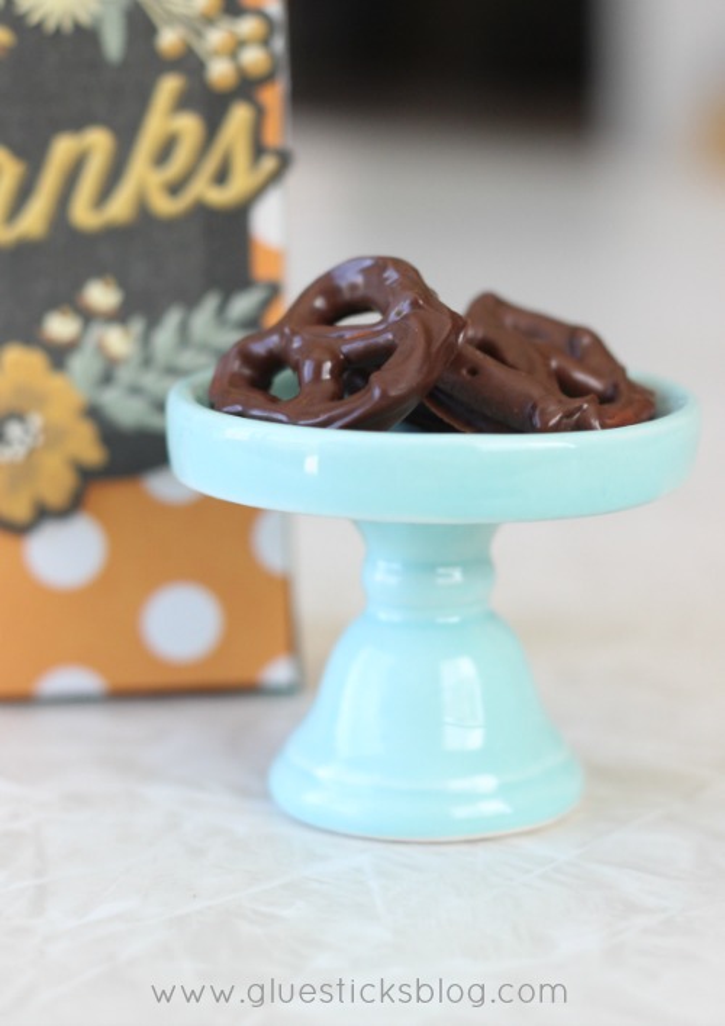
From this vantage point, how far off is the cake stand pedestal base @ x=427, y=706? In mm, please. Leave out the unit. 470
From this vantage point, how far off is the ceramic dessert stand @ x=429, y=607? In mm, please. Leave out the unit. 475
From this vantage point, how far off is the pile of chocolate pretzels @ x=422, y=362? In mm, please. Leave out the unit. 437
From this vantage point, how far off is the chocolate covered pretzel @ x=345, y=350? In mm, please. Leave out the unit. 451
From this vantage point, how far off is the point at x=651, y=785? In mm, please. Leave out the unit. 494
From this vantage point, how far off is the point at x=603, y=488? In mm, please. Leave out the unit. 439
